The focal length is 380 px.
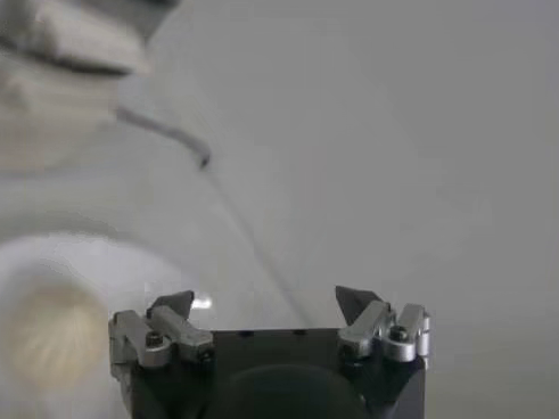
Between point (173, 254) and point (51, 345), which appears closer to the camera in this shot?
point (51, 345)

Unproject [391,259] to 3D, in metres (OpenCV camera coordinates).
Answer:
(0.148, 0.066, 0.510)

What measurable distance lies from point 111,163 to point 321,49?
0.333 metres

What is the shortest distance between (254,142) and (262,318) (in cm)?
27.6

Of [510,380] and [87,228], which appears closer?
[87,228]

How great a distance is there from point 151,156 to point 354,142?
0.961 ft

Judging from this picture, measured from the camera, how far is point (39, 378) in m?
0.271

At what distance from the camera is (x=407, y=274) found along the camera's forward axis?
50.1 cm

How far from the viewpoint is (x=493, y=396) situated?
46.3 centimetres

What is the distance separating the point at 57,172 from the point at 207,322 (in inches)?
9.37

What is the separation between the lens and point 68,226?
0.374 metres

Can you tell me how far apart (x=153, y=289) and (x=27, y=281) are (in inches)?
4.90

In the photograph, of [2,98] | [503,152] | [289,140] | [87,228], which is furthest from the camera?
[289,140]

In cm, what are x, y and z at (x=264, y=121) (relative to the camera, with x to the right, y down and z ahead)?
(-2.4, -13.9, 59.2)

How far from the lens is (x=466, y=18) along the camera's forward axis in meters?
0.452

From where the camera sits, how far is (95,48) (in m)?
0.245

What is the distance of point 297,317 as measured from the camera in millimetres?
570

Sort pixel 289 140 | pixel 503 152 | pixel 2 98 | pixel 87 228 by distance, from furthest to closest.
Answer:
pixel 289 140
pixel 503 152
pixel 87 228
pixel 2 98

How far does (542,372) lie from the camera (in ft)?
1.437

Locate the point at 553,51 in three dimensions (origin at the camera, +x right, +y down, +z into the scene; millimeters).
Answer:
(286, -165, 410)

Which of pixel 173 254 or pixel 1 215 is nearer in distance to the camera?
pixel 1 215

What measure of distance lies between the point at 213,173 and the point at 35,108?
37.4 cm

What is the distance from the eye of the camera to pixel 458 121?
18.08 inches
